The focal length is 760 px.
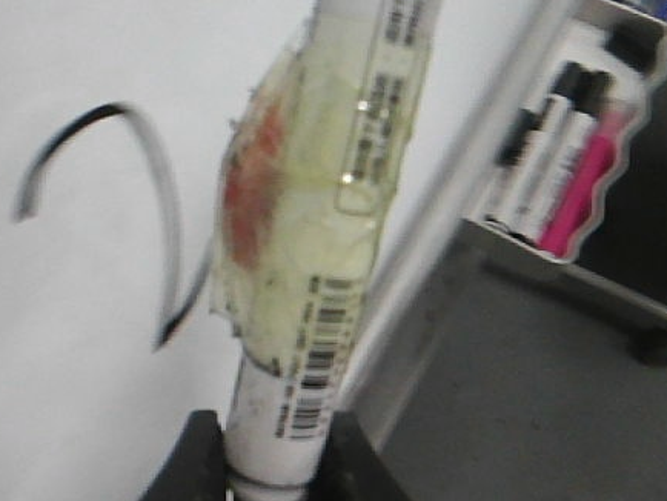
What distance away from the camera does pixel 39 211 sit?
17.9 cm

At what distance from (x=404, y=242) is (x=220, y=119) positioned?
0.09 metres

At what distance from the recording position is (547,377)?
3.719 feet

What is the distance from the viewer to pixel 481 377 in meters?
1.14

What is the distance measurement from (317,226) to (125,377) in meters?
0.13

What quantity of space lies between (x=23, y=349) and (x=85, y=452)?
0.113ft

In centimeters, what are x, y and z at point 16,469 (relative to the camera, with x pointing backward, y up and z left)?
(-18.2, -5.4, 7.8)

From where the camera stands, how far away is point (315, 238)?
87 millimetres

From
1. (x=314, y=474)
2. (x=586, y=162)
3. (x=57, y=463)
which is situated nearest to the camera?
(x=314, y=474)

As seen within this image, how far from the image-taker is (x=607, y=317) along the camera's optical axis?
117.7cm

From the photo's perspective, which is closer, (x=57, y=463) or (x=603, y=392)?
(x=57, y=463)

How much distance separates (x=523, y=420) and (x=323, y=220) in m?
1.08

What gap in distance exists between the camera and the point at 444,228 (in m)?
0.29

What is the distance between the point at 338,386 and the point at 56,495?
0.406ft

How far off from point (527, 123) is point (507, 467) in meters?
0.71

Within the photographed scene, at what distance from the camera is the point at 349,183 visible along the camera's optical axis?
8.5cm

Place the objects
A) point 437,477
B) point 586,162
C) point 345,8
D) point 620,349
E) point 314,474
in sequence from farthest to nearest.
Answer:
point 620,349 → point 437,477 → point 586,162 → point 314,474 → point 345,8

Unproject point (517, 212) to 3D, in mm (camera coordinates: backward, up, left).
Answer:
(-456, 22, -107)

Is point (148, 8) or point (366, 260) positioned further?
point (148, 8)

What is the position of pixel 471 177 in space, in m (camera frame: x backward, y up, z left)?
(-0.297, 0.028, -0.053)

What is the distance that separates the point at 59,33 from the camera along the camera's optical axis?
17.7cm

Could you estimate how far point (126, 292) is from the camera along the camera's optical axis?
0.653 feet

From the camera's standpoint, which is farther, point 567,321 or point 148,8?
point 567,321
